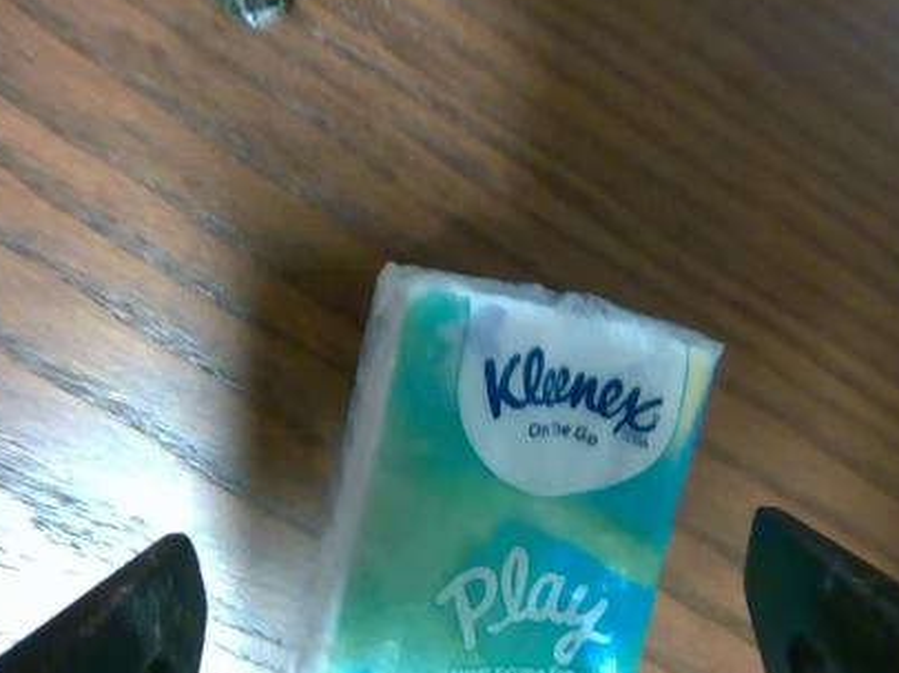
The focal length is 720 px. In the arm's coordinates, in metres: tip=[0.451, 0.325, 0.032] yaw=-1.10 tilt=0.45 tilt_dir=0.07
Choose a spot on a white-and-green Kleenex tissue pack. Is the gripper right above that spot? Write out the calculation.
White-and-green Kleenex tissue pack: pixel (534, 392)
Spot straight below the gripper: (453, 585)
Error right in the picture ≈ 0.011 m
Error up in the picture ≈ 0.026 m
Picture right, in the arm's axes = (cos(yaw), sin(yaw)) = (cos(-1.10), sin(-1.10)) = (0.454, -0.891)
Picture up, in the arm's axes = (-sin(yaw), cos(yaw)) = (0.891, 0.454)
Move = error right · picture right + error up · picture up = 0.011 · (0.454, -0.891) + 0.026 · (0.891, 0.454) = (0.028, 0.002) m
Target = tip + move = (0.451, 0.325) + (0.028, 0.002) = (0.479, 0.327) m
Length of the move = √(0.028² + 0.002²) = 0.028 m
Lined up (within 0.02 m)? 0.028 ≥ 0.02, so no
